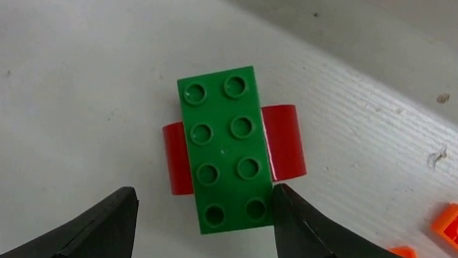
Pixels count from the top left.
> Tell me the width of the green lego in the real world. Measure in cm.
3.0
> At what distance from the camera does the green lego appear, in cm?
15.3
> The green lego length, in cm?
6.2
